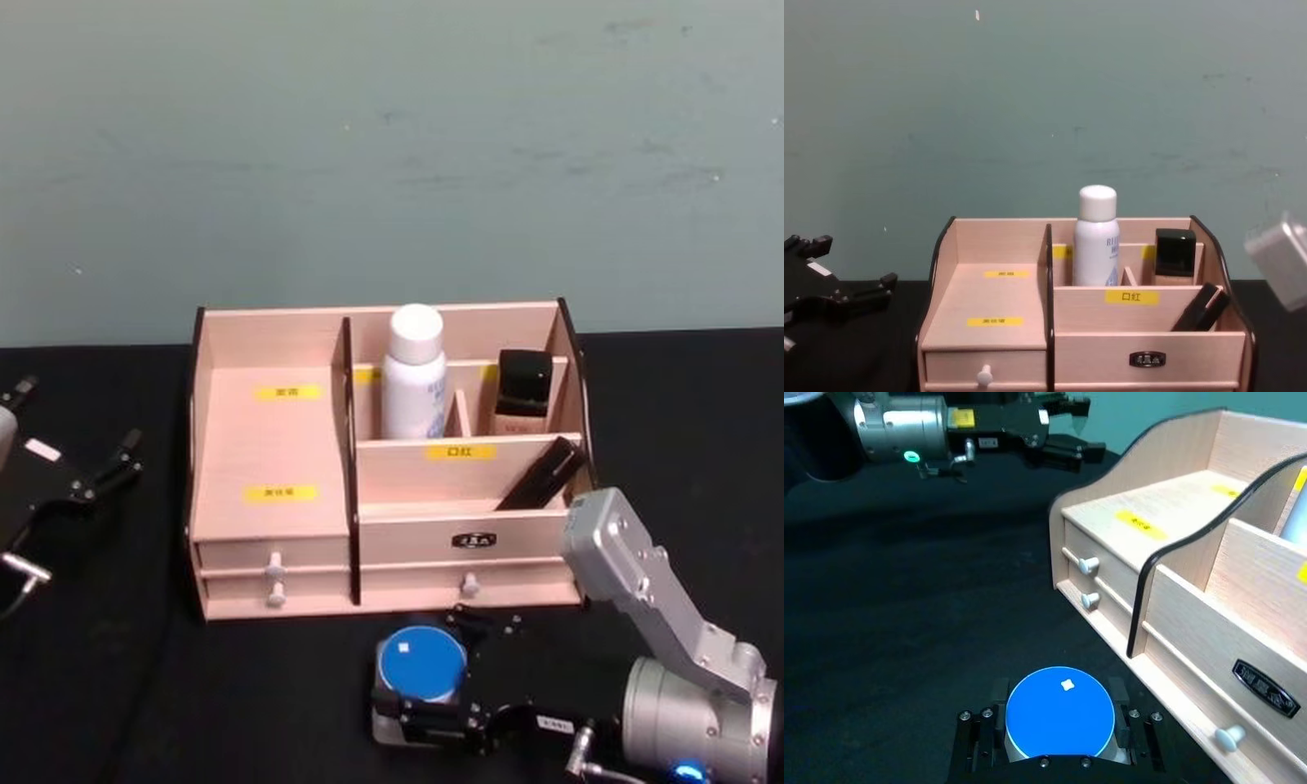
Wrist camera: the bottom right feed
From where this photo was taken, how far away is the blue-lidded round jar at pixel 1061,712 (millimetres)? It's about 153 mm away.
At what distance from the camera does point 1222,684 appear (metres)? It's 0.17 m away.
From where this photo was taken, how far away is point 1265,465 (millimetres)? I'd estimate 274 mm.
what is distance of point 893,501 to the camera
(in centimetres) Roughly 51 cm.
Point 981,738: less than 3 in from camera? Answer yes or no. No.
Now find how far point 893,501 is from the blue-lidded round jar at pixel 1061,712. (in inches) Around 19 in.
